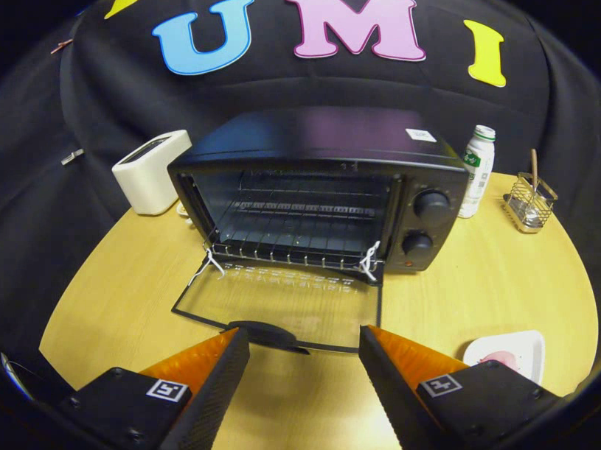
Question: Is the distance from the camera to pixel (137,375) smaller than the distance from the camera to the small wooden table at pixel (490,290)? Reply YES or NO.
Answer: YES

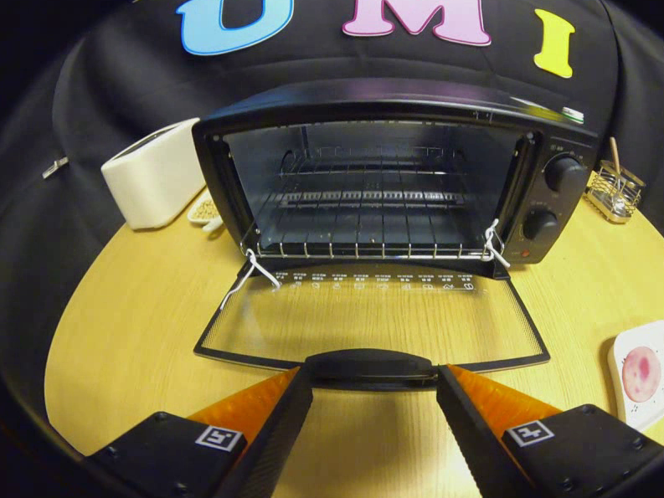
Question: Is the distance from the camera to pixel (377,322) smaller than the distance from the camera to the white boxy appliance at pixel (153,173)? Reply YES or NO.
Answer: YES

